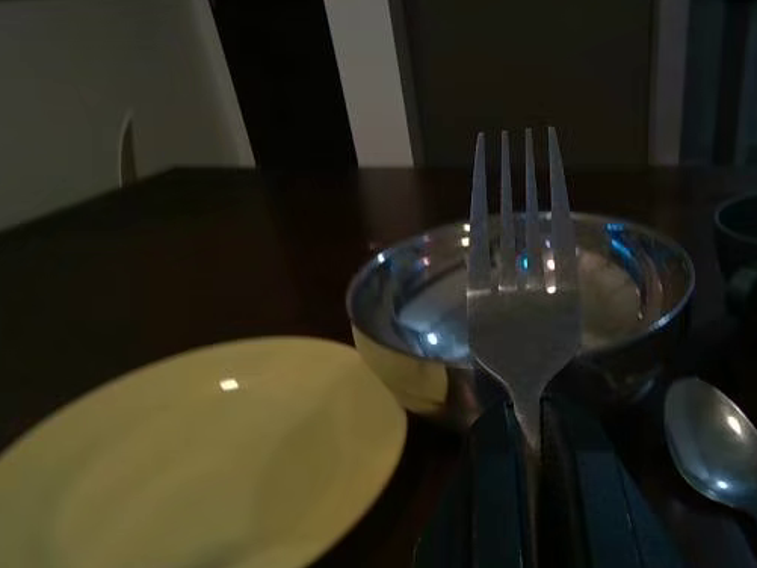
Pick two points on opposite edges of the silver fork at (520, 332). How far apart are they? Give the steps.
Physical span ≈ 2.2 cm
Edges: (469, 336), (580, 329)
Span in the image = √((580 - 469)² + (336 - 329)²) = 111 px
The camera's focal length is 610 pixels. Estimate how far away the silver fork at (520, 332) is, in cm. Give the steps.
Distance from the camera = focal length · physical span / span in the image = 610 · 2.2 / 111 = 12.1 cm
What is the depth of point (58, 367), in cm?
41.5
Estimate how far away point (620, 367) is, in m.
0.222
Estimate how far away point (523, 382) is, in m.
0.112
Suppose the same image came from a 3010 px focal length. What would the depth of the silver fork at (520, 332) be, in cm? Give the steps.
Distance from the camera = focal length · physical span / span in the image = 3010 · 2.2 / 111 = 59.7 cm
